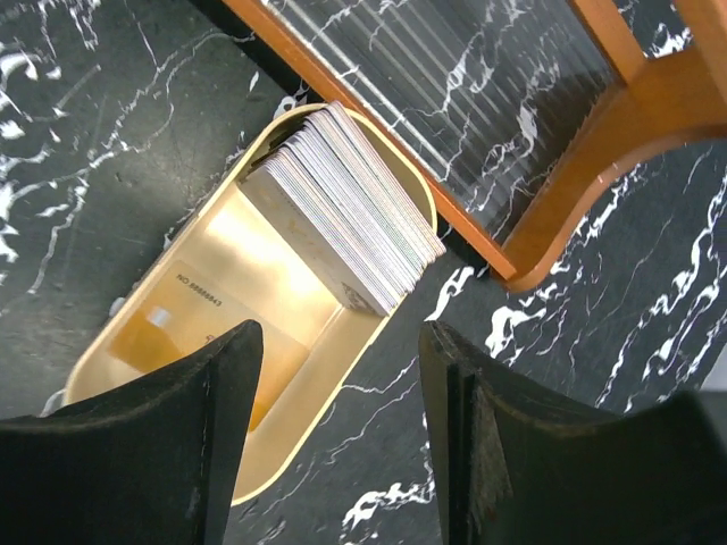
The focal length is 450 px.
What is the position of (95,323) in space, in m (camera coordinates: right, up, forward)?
(-0.126, -0.022, 0.209)

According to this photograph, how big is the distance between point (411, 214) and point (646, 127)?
171 millimetres

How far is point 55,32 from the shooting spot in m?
0.189

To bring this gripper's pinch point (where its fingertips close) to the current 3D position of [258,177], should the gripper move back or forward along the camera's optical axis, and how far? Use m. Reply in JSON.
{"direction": "forward", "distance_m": 0.043}

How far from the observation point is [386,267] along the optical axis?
204 millimetres

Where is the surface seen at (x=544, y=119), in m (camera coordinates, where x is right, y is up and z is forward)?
(0.122, 0.107, 0.301)

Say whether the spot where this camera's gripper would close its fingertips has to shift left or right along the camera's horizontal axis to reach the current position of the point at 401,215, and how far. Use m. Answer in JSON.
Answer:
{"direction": "right", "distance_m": 0.025}

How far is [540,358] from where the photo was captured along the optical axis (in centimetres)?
32.8

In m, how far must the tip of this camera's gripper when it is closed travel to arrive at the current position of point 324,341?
0.101

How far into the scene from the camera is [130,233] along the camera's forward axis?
21.0 centimetres

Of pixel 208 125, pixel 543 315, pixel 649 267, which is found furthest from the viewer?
pixel 649 267

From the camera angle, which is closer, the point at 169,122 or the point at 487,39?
the point at 169,122

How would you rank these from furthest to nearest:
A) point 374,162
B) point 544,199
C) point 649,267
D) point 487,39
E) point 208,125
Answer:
point 649,267 → point 544,199 → point 487,39 → point 208,125 → point 374,162

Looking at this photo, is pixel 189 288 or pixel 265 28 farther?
pixel 189 288

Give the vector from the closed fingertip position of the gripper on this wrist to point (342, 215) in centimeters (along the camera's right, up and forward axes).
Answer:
(-0.1, 4.3, 4.4)

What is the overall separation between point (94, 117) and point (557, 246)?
9.92 inches

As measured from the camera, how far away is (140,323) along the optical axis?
21.1cm

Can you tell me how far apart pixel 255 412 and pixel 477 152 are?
8.07 inches

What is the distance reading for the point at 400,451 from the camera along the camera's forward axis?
28.8cm

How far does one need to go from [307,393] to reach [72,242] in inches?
5.15

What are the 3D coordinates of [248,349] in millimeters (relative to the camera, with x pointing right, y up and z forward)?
(-35, -22, 133)

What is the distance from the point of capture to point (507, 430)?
70 mm

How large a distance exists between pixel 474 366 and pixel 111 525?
0.236 ft

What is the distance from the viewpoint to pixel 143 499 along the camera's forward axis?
69 millimetres

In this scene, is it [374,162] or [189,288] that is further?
[189,288]

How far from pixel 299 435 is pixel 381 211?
11.1 centimetres

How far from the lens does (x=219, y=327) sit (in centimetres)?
22.8
